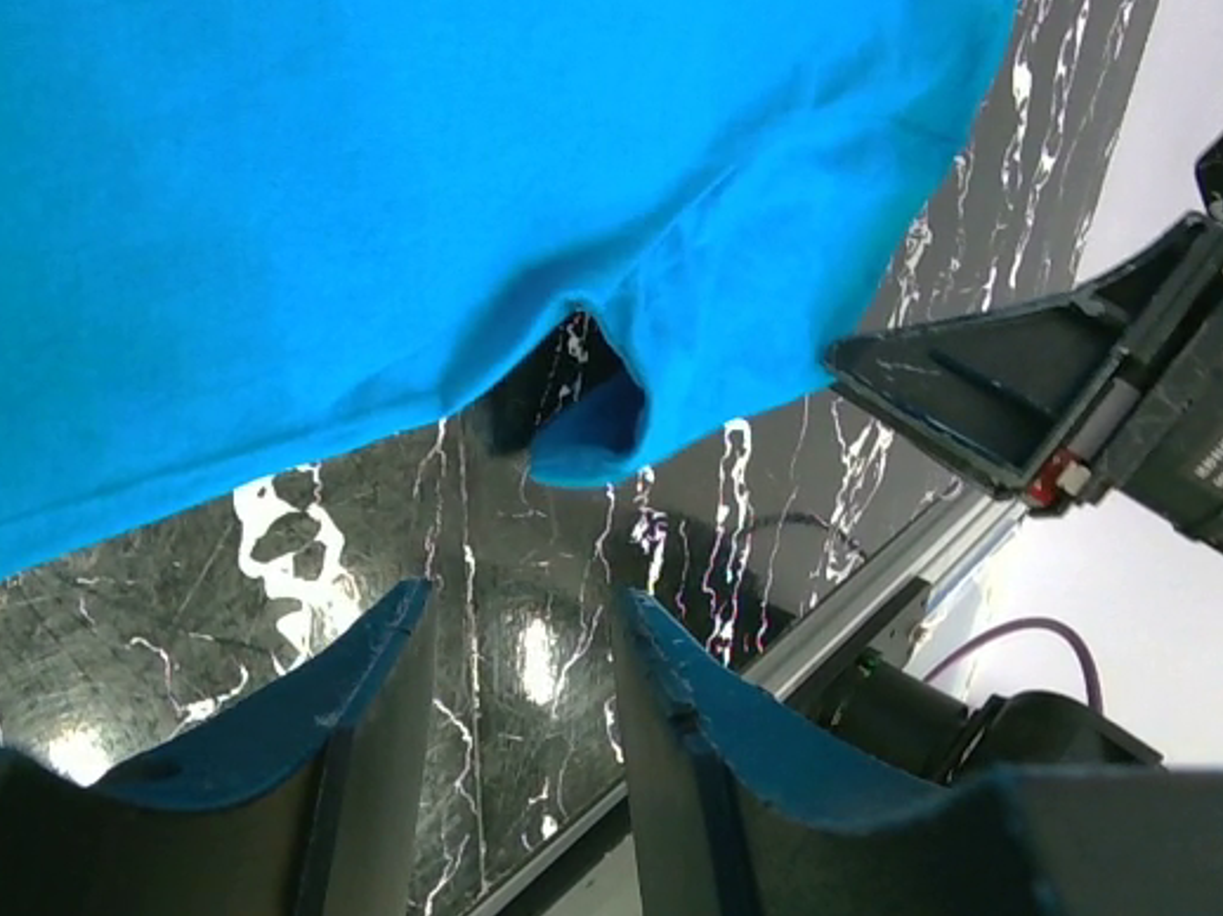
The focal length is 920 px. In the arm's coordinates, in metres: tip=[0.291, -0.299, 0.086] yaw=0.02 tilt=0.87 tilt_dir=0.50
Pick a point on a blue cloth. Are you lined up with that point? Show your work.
Blue cloth: pixel (178, 206)
Going straight down, the gripper lands at: (286, 467)
Gap right in the picture ≈ -0.013 m
Gap up in the picture ≈ 0.054 m
Picture right, in the arm's axes = (cos(yaw), sin(yaw)) = (cos(0.02), sin(0.02)) = (1.000, 0.020)
Picture up, in the arm's axes = (-sin(yaw), cos(yaw)) = (-0.020, 1.000)
Move = gap right × picture right + gap up × picture up = -0.013 × (1.000, 0.020) + 0.054 × (-0.020, 1.000) = (-0.014, 0.054) m
New position = tip + move = (0.291, -0.299) + (-0.014, 0.054) = (0.277, -0.245) m
Length of the move = √((-0.014)² + 0.054²) = 0.056 m
Lined up (within 0.02 m)? 0.056 ≥ 0.02, so no
